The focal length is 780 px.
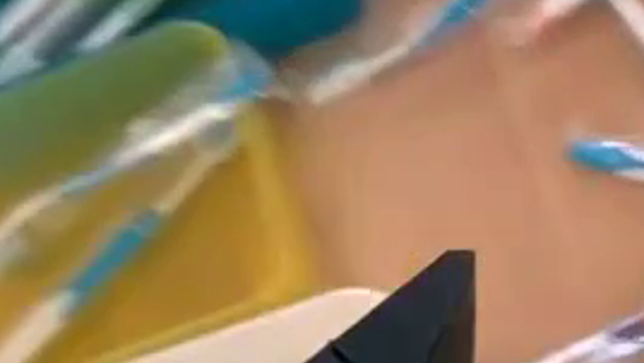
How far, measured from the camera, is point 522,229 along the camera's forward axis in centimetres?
34.2

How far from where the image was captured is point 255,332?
0.29 m

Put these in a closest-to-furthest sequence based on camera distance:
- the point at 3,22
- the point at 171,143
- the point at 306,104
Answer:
the point at 171,143 < the point at 306,104 < the point at 3,22

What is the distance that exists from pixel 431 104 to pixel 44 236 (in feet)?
0.62

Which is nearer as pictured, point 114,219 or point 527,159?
point 527,159

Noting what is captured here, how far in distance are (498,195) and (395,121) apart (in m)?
0.06

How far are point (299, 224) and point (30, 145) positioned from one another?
134 millimetres

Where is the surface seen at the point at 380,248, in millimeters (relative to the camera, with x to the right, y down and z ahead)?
(28, 31, 359)

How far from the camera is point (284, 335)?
290mm

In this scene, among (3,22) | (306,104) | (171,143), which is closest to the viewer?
(171,143)

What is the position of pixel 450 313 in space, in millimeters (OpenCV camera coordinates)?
(14, 14, 83)

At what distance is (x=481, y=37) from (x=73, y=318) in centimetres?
22.8

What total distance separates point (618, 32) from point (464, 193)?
0.11 metres

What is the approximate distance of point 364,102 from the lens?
0.38m

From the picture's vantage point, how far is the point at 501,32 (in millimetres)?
372

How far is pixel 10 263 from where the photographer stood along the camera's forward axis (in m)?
0.40

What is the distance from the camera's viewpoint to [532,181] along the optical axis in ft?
1.14

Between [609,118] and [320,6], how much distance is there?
5.68 inches

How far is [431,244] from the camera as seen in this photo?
35.2 cm

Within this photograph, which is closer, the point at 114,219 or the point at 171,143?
the point at 171,143

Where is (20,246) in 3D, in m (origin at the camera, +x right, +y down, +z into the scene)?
(-0.134, 0.029, 0.394)

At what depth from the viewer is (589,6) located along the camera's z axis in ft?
1.18
